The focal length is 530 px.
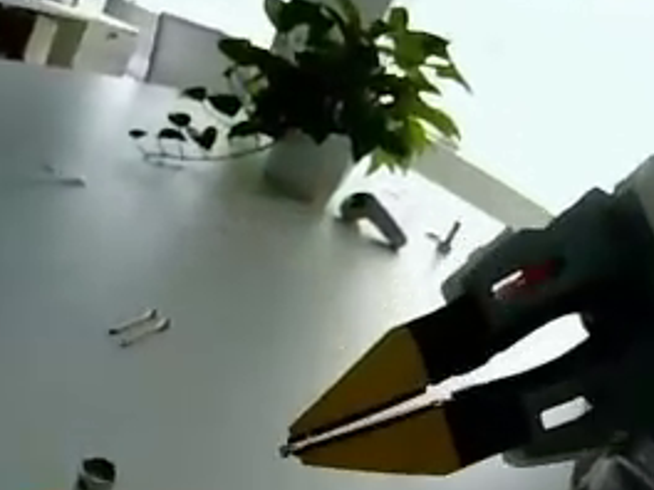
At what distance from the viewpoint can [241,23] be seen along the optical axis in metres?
3.155

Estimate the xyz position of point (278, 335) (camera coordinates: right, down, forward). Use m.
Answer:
(-0.040, 0.076, 0.437)

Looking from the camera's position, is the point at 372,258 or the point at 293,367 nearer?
the point at 293,367

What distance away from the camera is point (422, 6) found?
2.491 meters

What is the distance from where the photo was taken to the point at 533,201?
89.06 inches

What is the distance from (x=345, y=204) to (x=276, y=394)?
54.9 cm

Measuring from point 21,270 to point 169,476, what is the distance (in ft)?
0.648

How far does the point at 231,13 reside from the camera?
125.71 inches

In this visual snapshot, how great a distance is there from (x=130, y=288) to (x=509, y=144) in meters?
2.228

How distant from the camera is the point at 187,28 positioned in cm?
156.4

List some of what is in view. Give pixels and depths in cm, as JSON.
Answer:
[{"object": "pin", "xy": [92, 488], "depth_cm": 15.4}]

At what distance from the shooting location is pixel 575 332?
3.225 feet

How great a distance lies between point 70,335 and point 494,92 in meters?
2.381

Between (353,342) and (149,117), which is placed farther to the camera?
(149,117)

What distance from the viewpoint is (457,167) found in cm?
244.5

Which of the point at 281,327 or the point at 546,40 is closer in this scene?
the point at 281,327

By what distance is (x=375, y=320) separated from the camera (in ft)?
1.834

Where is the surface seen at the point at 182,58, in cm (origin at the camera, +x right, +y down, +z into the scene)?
(-45.6, -61.6, 158.4)
